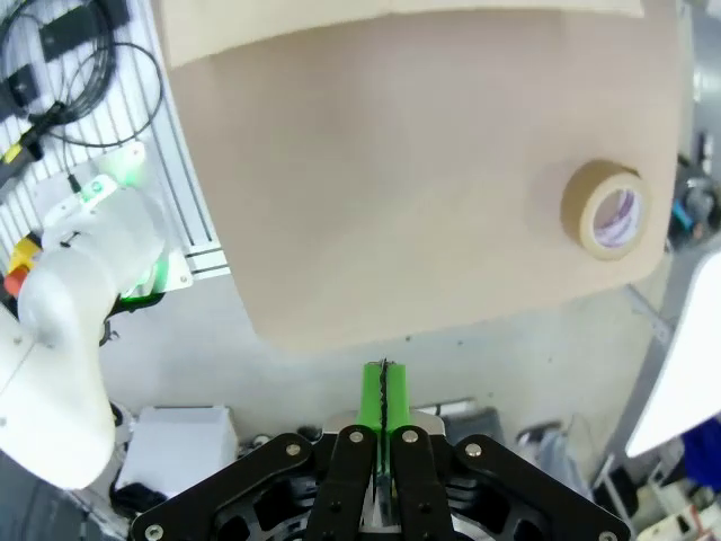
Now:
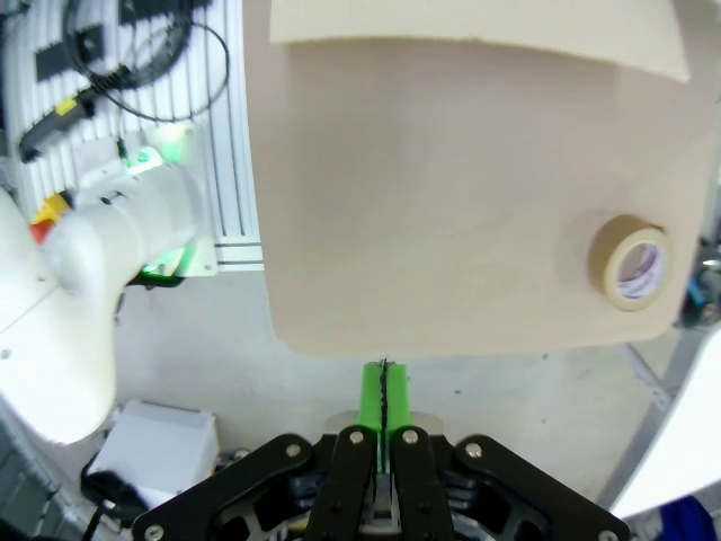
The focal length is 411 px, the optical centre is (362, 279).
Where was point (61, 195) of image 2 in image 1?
[28, 238]
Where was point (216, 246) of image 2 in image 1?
[187, 256]
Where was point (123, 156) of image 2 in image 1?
[77, 190]
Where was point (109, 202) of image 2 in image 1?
[69, 244]
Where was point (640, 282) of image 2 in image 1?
[620, 227]
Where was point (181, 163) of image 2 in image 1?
[136, 184]
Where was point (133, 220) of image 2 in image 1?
[96, 257]
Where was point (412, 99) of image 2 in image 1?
[347, 82]
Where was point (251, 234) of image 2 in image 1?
[217, 240]
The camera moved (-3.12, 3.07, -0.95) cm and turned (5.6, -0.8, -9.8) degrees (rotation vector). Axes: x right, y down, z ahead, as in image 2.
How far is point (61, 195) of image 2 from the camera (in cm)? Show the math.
Same point in image 1: (28, 238)
Lens distortion: too large to triangulate
Depth ≈ 56.3 cm
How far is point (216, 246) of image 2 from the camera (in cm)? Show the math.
Same point in image 1: (187, 256)
Lens distortion: too large to triangulate
Depth ≈ 61.4 cm
